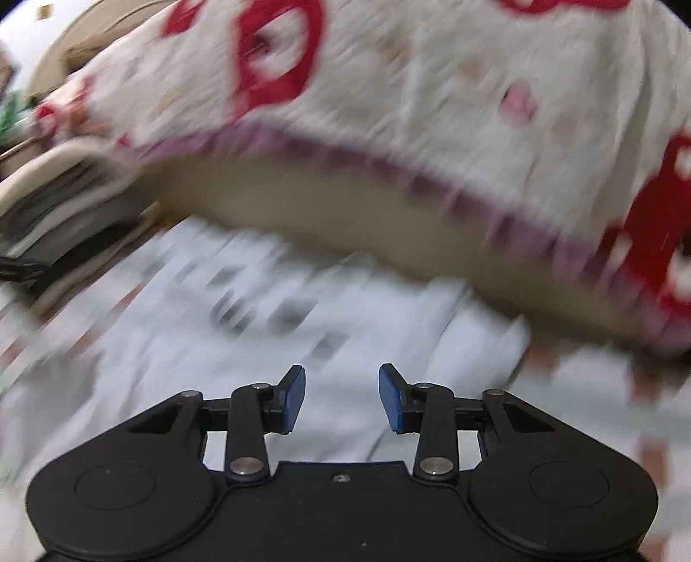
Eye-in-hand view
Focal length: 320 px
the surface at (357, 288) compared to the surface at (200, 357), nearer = surface at (200, 357)
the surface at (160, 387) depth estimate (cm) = 33.6
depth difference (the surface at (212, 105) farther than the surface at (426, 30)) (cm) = 19.6
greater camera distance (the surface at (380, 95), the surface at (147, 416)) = surface at (380, 95)
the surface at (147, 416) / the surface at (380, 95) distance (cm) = 40.4
